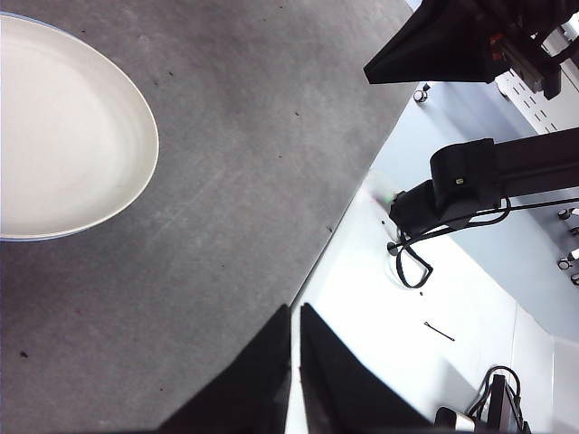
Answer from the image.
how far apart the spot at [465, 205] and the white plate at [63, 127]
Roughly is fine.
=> 40 centimeters.
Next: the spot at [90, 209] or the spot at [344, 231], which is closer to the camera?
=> The spot at [90, 209].
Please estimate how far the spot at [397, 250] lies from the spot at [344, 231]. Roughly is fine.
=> 9 centimeters.
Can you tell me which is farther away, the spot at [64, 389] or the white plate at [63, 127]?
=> The white plate at [63, 127].
